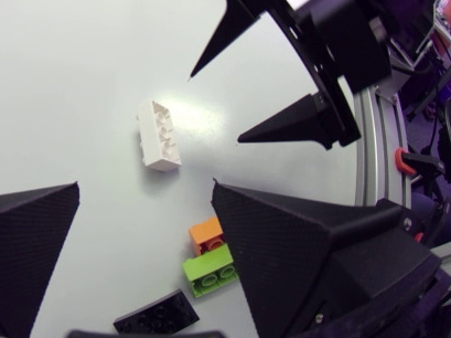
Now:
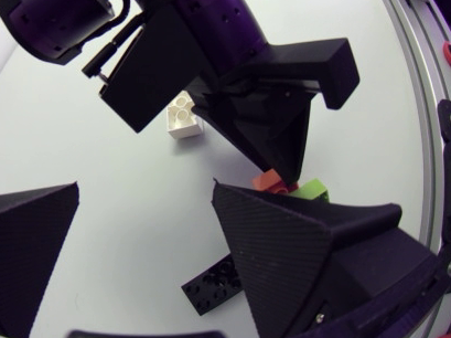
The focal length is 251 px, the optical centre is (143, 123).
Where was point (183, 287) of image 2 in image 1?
[116, 324]
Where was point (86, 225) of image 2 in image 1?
hidden
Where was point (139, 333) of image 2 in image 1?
out of view
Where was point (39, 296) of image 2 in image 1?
on the gripper
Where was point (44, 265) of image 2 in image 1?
on the gripper
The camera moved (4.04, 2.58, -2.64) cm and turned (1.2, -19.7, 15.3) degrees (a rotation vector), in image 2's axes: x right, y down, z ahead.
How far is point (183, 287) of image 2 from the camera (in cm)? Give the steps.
Same point in image 1: (116, 324)
Lens distortion: too large to triangulate
Depth ≈ 16.6 cm
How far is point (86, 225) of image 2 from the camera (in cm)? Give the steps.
Same point in image 1: hidden, so can't triangulate
Depth ≈ 25.9 cm
